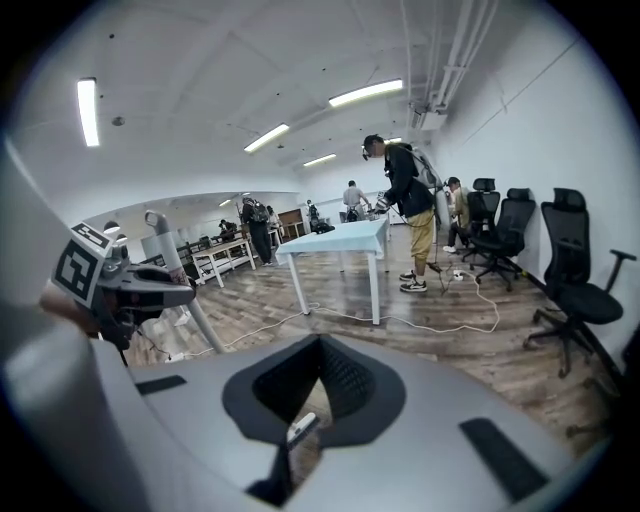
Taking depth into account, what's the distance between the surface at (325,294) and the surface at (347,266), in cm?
approximately 91.8 cm
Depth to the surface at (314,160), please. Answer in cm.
approximately 466.2 cm
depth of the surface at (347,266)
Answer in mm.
approximately 2593 mm
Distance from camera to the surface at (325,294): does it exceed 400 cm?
no
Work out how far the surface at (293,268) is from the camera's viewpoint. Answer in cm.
approximately 135.1 cm
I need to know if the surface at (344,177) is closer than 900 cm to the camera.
yes
